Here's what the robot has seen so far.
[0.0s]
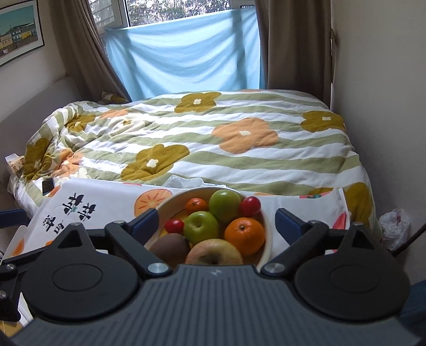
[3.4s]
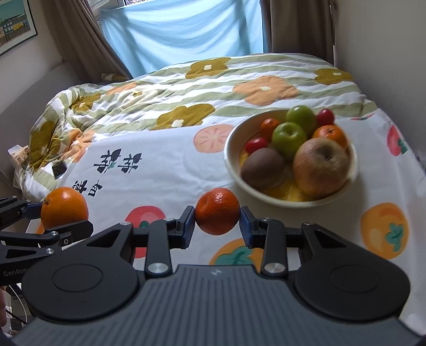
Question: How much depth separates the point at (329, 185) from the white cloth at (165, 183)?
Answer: about 116 millimeters

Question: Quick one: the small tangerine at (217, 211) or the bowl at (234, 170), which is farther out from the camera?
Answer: the bowl

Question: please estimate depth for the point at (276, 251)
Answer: about 67 millimeters

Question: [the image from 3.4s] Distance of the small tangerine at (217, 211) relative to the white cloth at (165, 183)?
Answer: about 200 millimeters

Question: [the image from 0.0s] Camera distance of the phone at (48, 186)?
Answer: about 765 millimeters

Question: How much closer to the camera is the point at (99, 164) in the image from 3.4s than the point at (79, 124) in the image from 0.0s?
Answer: 750 millimeters

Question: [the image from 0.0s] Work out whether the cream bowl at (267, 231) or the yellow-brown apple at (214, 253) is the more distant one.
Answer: the cream bowl

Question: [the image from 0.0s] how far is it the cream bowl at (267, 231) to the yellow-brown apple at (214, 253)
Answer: about 91 millimeters

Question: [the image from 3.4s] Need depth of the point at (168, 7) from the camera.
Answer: about 1150 millimeters

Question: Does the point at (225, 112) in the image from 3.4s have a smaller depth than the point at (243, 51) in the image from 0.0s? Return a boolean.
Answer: true

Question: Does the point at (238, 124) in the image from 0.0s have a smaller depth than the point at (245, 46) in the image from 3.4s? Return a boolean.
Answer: true

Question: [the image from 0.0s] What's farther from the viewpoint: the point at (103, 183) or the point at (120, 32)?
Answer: the point at (120, 32)

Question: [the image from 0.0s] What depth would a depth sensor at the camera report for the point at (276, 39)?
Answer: about 1069 millimeters

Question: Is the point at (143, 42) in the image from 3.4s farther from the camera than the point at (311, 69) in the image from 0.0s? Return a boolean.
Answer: true

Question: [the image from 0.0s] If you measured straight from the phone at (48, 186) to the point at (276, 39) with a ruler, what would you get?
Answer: about 1610 millimeters

